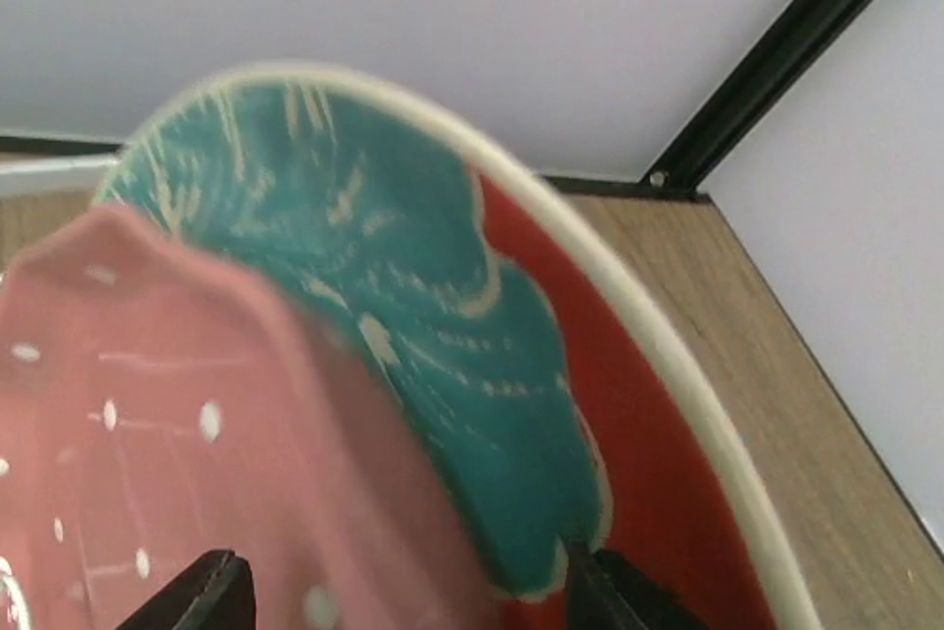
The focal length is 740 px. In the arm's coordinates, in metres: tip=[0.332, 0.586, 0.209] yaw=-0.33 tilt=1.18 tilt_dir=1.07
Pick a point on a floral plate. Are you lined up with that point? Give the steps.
Floral plate: pixel (421, 327)
Going straight down, the gripper lands: below the image
Gap right in the image ≈ -0.001 m
Gap up in the image ≈ 0.040 m
Image right, in the arm's axes = (cos(yaw), sin(yaw)) = (cos(-0.33), sin(-0.33)) = (0.946, -0.324)
Image up, in the arm's axes = (-sin(yaw), cos(yaw)) = (0.324, 0.946)
Move = gap right · image right + gap up · image up = -0.001 · (0.946, -0.324) + 0.040 · (0.324, 0.946) = (0.012, 0.038) m
New position = tip + move = (0.332, 0.586) + (0.012, 0.038) = (0.344, 0.624) m
Length of the move = √(0.012² + 0.038²) = 0.040 m
Lined up (within 0.02 m)? 0.040 ≥ 0.02, so no
